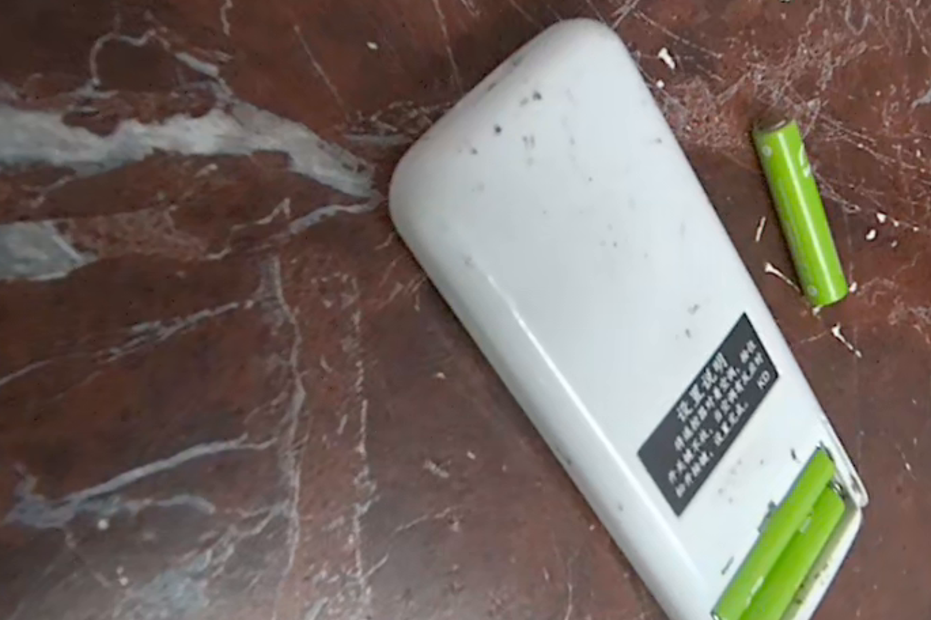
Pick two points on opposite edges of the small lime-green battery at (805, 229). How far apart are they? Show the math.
Actual size ≈ 4.3 cm
Endpoints: (773, 127), (828, 303)
Apparent size = sqrt((828 - 773)^2 + (303 - 127)^2) = 184 px
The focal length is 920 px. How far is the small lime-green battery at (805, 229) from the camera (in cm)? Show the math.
Depth = focal length * actual size / apparent size = 920 * 4.3 / 184 = 21.5 cm
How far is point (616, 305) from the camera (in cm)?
16.9
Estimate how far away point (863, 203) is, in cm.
24.0
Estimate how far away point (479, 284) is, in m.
0.154
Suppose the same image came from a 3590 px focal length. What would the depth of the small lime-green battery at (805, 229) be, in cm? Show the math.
Depth = focal length * actual size / apparent size = 3590 * 4.3 / 184 = 83.9 cm
